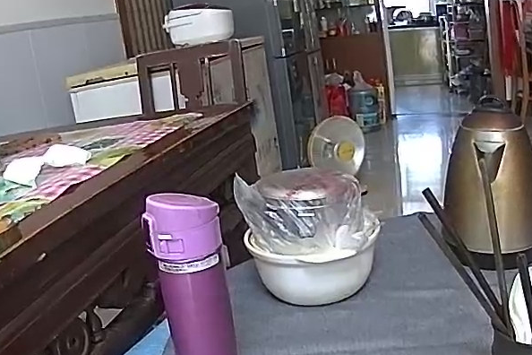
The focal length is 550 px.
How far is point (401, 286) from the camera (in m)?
0.717
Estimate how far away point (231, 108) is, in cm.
107.9
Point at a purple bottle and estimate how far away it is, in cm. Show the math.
Position in the image: (185, 239)
Edge pixels: (164, 306), (228, 297)
Apparent size = √((228 − 164)² + (306 − 297)²) = 65 px
True size ≈ 5.9 cm
Depth = focal length × true size ÷ apparent size = 550 × 5.9 ÷ 65 = 49.9 cm
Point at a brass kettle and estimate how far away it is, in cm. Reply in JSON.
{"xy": [494, 155], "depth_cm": 66.9}
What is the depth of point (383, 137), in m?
3.955
